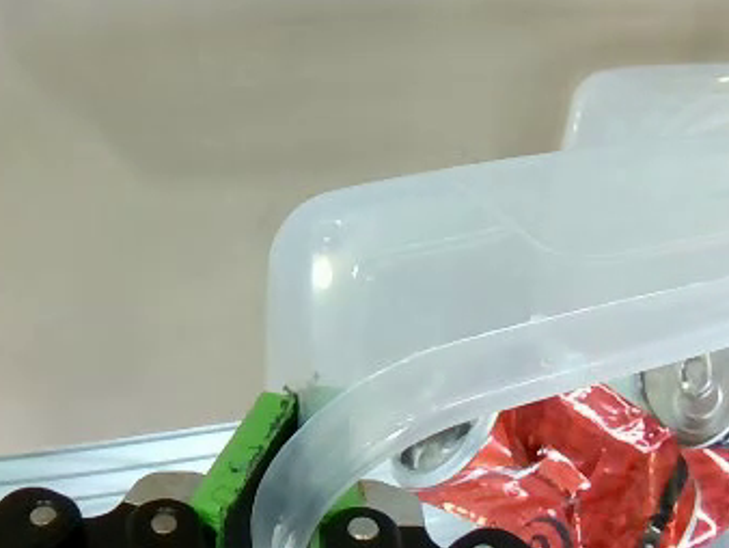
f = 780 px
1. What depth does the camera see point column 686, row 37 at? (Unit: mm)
395
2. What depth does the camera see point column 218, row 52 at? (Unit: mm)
321
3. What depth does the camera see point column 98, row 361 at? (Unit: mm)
386
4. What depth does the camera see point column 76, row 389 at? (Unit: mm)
391
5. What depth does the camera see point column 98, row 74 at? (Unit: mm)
308
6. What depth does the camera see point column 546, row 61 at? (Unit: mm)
375
